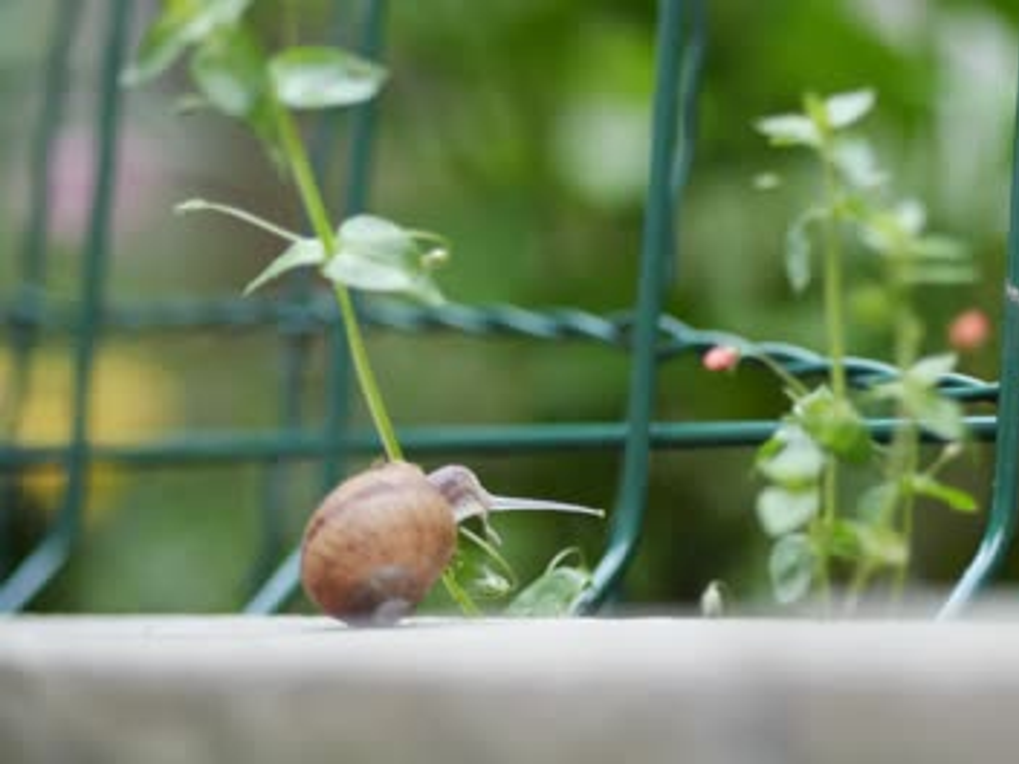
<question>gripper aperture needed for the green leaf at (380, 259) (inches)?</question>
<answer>0.5 inches</answer>
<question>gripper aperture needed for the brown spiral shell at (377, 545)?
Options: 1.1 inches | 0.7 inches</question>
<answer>1.1 inches</answer>
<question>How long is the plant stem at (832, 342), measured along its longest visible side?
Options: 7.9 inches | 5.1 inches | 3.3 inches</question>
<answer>3.3 inches</answer>
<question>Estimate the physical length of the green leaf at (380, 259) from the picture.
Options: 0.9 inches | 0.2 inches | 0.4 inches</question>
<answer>0.9 inches</answer>
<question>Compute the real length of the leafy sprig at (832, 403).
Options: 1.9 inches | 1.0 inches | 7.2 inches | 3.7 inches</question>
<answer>3.7 inches</answer>
